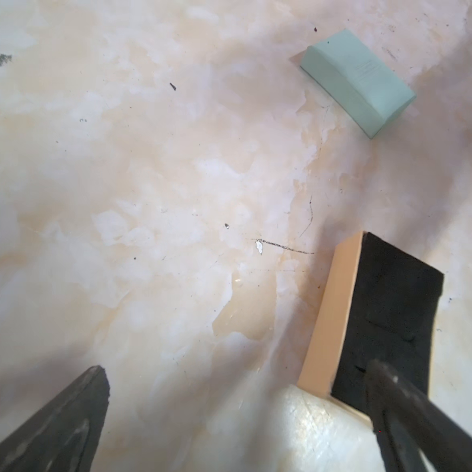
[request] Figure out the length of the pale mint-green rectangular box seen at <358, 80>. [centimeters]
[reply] 7.9cm
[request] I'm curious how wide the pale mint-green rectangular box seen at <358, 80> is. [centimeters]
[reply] 4.9cm
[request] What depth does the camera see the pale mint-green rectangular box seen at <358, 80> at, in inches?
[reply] 7.9in
